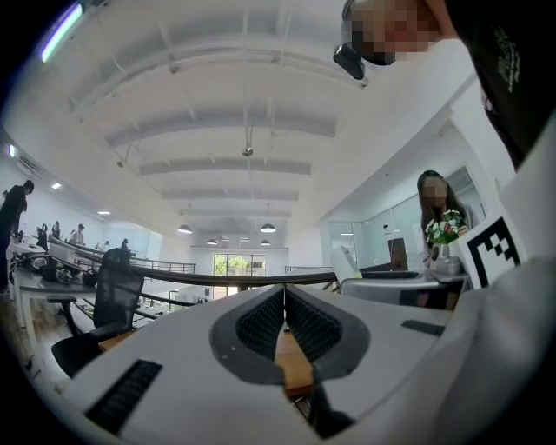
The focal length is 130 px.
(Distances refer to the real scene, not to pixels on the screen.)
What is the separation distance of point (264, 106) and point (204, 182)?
3267 mm

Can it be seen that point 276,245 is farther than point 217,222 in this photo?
Yes

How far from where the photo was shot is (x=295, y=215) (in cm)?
550.2

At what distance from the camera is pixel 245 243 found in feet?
22.536

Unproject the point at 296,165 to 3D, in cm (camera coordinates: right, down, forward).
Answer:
(48.2, -163.6, 366.6)

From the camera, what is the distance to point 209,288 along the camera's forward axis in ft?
21.584

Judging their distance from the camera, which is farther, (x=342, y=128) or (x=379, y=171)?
(x=342, y=128)

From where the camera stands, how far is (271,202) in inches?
205.62

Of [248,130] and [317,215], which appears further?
[317,215]

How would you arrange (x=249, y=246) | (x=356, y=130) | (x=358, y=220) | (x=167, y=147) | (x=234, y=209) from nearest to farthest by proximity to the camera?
(x=356, y=130) < (x=167, y=147) < (x=358, y=220) < (x=234, y=209) < (x=249, y=246)

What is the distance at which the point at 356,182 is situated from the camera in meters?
1.925

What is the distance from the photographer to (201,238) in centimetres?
653.6

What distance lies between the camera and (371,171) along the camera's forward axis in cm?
158.8

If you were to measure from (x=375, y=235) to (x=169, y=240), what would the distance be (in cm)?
828.8

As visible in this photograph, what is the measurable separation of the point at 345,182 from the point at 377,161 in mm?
793

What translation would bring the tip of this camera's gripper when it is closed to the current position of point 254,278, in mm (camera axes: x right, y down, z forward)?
(-198, 366, 791)

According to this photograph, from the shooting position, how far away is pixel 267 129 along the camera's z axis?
7.343 ft

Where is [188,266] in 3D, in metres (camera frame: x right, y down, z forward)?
(-4.861, 2.393, 5.894)

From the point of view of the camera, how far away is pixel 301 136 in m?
2.404

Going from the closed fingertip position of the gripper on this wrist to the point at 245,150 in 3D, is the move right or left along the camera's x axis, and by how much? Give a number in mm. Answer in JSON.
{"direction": "left", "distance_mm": 598}

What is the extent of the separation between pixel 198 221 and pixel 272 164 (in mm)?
4894

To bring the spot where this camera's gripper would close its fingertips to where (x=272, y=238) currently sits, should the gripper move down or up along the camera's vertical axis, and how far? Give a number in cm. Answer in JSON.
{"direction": "down", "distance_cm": 90.9}

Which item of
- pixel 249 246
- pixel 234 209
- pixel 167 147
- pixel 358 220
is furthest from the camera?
pixel 249 246

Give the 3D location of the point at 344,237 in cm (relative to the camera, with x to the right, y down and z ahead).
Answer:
(213.8, 55.3, 410.0)

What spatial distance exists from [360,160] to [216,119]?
274.5 cm

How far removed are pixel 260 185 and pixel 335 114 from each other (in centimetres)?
312.4

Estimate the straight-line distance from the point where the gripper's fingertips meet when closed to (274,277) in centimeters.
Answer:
90.0
